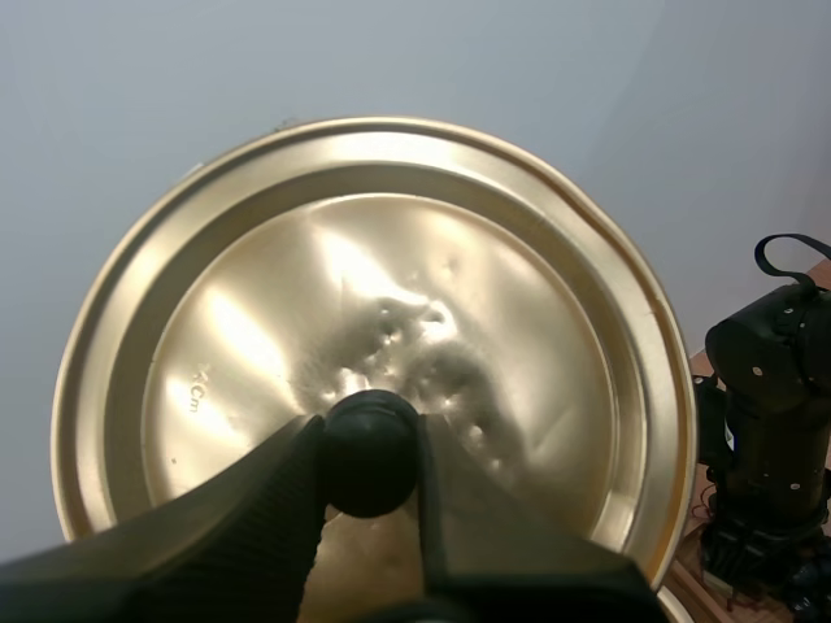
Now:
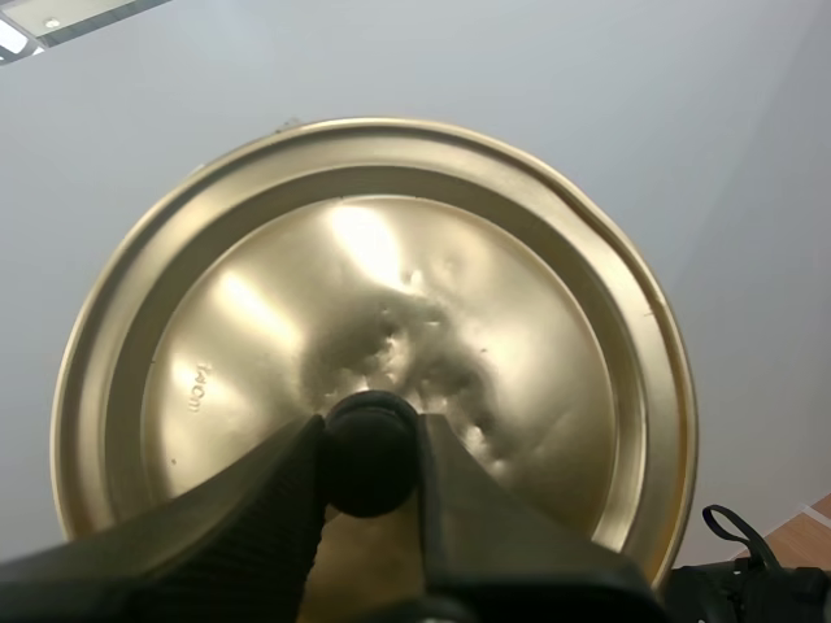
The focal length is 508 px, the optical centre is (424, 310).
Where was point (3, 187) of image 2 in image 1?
out of view
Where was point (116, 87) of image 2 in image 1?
out of view
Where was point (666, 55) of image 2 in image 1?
out of view
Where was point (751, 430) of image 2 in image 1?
[710, 237]
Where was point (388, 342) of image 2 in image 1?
moved
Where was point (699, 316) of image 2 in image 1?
[672, 93]
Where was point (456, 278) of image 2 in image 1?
moved
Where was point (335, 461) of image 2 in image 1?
moved
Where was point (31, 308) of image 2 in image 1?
out of view
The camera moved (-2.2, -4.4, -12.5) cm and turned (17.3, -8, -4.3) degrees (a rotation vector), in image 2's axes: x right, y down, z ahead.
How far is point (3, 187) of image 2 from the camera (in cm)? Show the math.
In image 1: out of view, so can't triangulate
Depth: about 38.8 cm
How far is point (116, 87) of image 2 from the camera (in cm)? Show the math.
In image 1: out of view, so can't triangulate
Depth: about 39.5 cm
